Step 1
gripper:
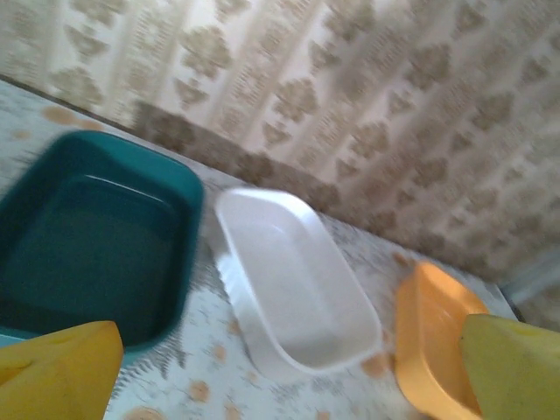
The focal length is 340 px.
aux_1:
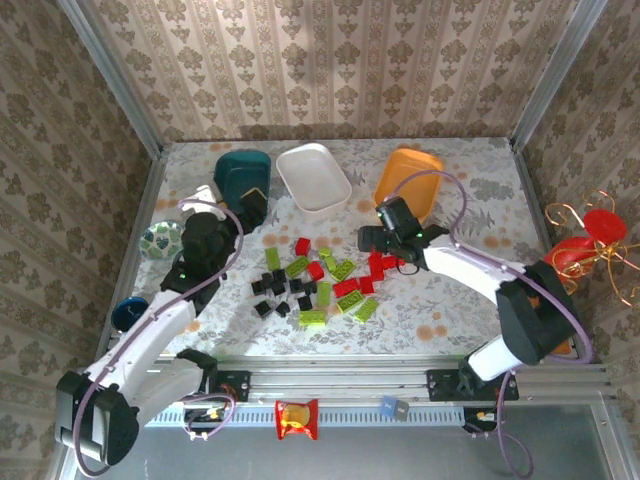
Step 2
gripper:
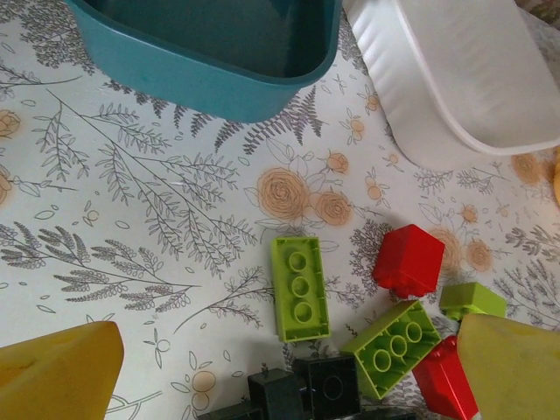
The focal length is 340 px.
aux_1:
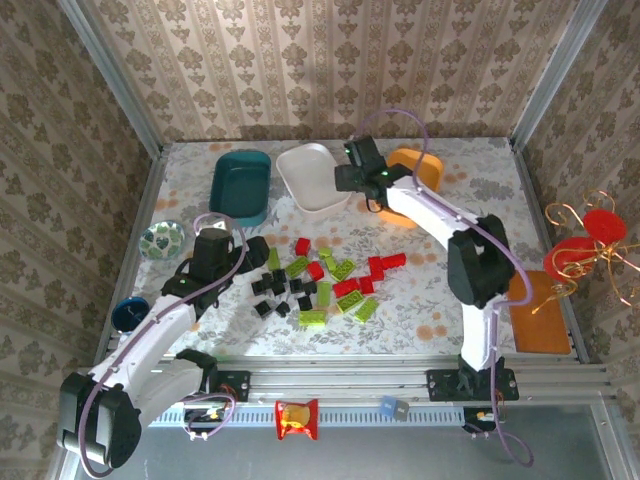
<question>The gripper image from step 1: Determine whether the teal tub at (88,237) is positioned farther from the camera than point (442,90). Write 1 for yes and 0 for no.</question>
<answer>0</answer>
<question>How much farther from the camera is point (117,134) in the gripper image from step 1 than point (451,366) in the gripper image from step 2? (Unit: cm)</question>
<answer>27.6 cm</answer>
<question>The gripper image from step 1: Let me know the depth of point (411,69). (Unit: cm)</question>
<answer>48.4 cm</answer>
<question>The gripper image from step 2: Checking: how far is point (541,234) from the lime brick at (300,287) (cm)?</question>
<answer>27.9 cm</answer>
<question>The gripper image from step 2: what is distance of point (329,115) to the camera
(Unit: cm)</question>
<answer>28.4 cm</answer>
